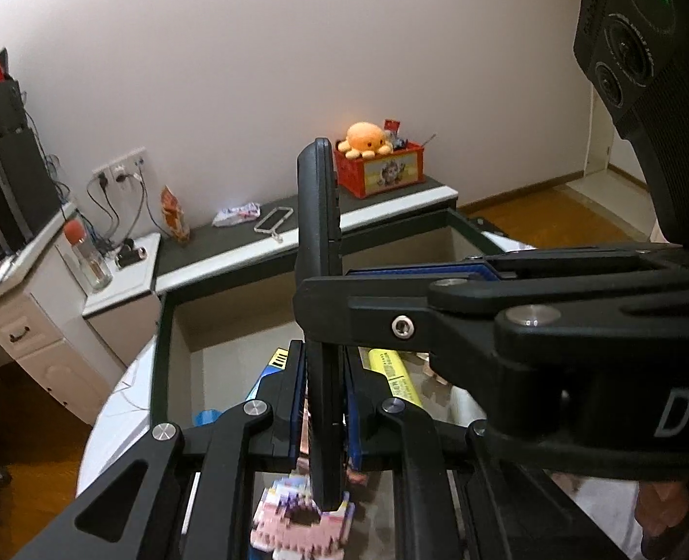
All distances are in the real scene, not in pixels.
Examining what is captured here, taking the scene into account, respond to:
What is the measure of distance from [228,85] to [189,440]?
1.151 m

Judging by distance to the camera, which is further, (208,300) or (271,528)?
(208,300)

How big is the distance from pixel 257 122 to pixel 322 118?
0.265m

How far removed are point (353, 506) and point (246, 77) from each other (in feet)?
3.898

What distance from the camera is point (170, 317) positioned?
0.705ft

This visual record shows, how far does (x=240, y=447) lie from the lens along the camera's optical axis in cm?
6.0

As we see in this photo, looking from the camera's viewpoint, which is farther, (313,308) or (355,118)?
(355,118)

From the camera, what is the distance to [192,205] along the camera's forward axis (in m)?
1.057

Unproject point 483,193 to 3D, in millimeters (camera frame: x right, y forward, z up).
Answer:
(904, 1729, 543)

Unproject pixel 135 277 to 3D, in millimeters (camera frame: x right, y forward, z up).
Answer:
(-685, 815, 4)

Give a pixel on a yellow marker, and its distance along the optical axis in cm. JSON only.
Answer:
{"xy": [398, 375], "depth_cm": 19.2}

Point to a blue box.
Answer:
(273, 370)

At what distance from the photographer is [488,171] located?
5.372 ft

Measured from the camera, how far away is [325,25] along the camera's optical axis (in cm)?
85.1

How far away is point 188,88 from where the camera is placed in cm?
79.8

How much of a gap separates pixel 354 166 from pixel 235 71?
22.78 inches

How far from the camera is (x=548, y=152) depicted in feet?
5.944

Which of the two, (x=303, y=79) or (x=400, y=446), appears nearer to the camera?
(x=400, y=446)

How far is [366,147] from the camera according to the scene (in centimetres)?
102.8
